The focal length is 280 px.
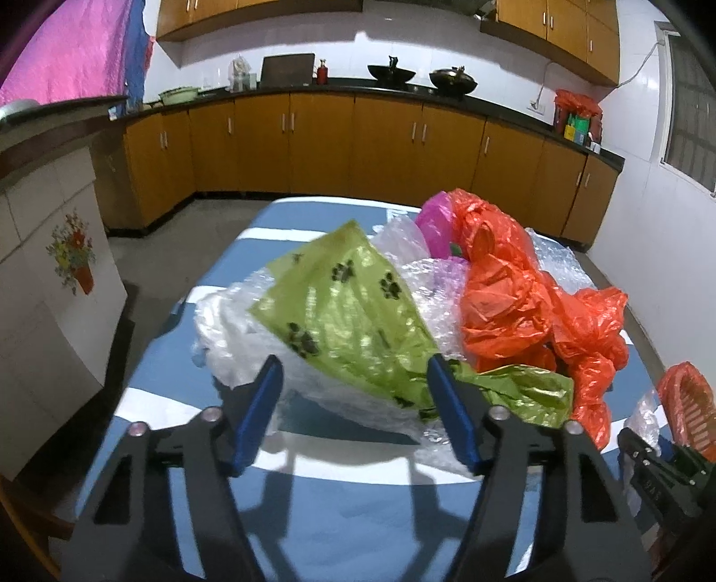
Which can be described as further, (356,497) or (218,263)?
(218,263)

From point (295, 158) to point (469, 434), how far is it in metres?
1.730

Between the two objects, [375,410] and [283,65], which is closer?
[375,410]

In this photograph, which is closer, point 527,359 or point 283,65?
point 527,359

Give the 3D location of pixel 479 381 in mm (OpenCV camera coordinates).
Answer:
(75, 54, 150)

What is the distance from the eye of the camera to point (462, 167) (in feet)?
4.709

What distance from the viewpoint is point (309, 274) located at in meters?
0.126

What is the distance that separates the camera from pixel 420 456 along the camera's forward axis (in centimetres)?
14.4

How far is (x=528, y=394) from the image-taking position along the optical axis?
0.141 m

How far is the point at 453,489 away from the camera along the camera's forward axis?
126 millimetres

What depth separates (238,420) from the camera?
0.069 m

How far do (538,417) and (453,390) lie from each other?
10.1 cm

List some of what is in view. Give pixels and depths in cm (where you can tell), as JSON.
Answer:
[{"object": "pink cloth", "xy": [67, 49]}, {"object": "flower-pot sticker", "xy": [74, 252]}, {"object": "red bottle", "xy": [321, 74], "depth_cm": 151.9}, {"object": "wall", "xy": [402, 49]}, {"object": "green bowl", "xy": [178, 95], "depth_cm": 134.8}, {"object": "dark counter", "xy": [358, 87], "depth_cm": 121.6}]

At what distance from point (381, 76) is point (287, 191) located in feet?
3.241

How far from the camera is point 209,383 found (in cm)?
17.0

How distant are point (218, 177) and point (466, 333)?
1.946m

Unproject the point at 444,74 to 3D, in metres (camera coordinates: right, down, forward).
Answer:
(0.539, -1.350, 1.230)

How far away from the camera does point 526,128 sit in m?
1.194
